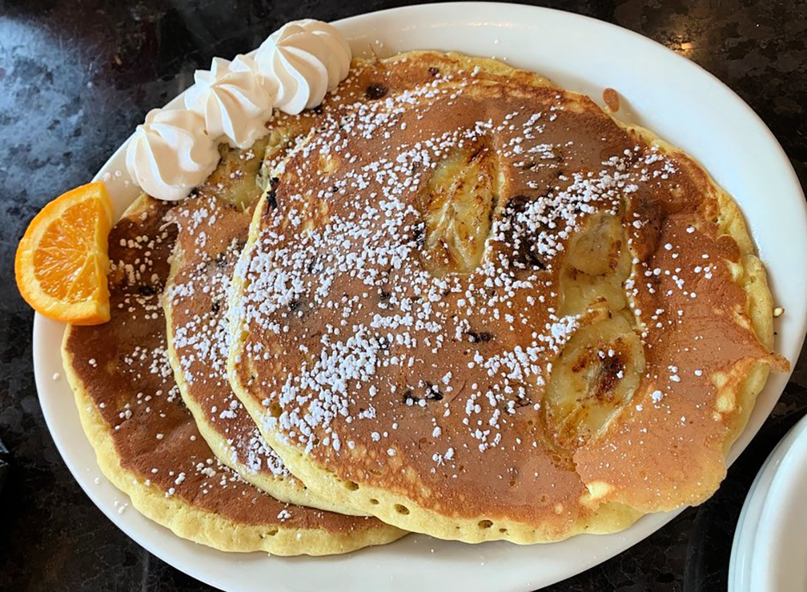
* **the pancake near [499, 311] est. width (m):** 0.186
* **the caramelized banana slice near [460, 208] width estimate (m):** 0.024
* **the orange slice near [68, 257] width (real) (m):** 0.035
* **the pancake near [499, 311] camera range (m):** 0.362
